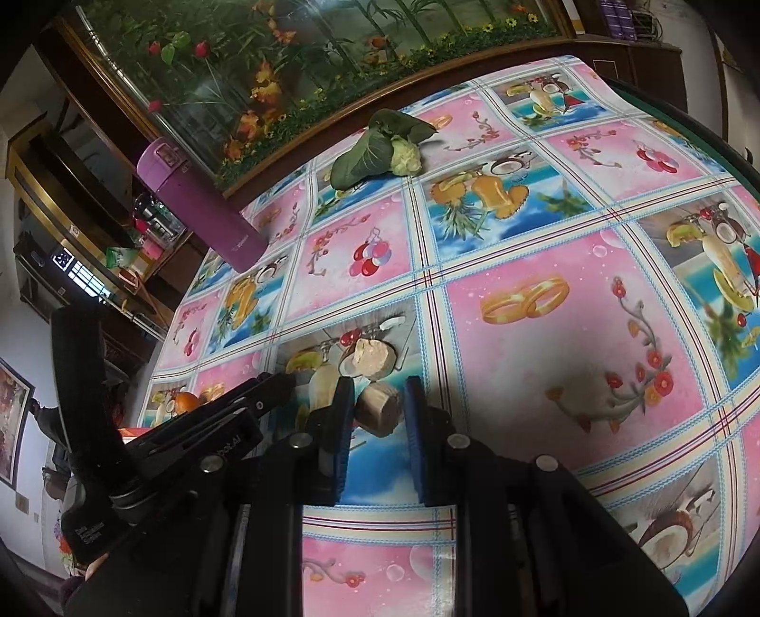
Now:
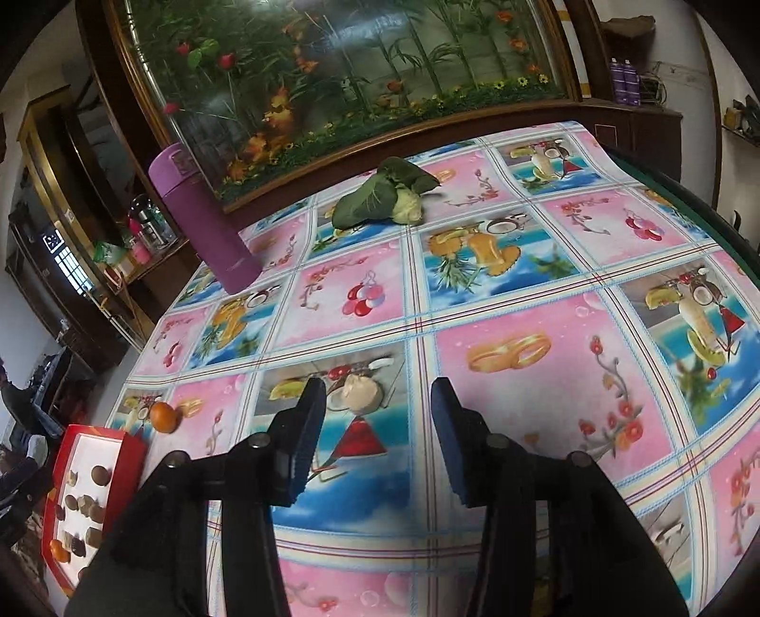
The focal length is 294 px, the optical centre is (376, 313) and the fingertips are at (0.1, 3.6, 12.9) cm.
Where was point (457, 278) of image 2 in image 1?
[464, 225]
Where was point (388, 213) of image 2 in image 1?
[386, 167]
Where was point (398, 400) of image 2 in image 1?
[412, 360]
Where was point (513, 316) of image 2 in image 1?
[526, 260]
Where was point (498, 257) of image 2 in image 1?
[505, 198]
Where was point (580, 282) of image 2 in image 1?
[595, 219]
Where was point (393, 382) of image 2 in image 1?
[405, 342]
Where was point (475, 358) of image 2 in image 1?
[489, 309]
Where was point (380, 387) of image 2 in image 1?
[392, 349]
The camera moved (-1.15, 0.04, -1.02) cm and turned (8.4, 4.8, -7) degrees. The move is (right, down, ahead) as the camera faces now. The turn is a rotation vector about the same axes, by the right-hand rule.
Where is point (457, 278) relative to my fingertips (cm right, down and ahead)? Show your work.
Match in image 1: (464, 225)
Lens distortion: too large to triangulate
Depth by eye: about 23.0 cm
Right of the camera: about 6.6 cm
Down from the camera: about -2.8 cm
Offset = (right, down, depth) - fingertips = (6.6, -2.8, 23.0) - (0.1, 3.6, 12.9) = (6.5, -6.4, 10.1) cm
Between the fingers? no
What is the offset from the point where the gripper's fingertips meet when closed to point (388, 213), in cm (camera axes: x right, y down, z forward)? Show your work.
Match in image 1: (386, 167)
Lens distortion: too large to triangulate
Depth by eye: about 32.6 cm
Right of the camera: about 1.4 cm
Down from the camera: about -11.6 cm
Offset = (right, down, depth) - fingertips = (1.4, -11.6, 32.6) - (0.1, 3.6, 12.9) = (1.3, -15.2, 19.7) cm
Between the fingers? no
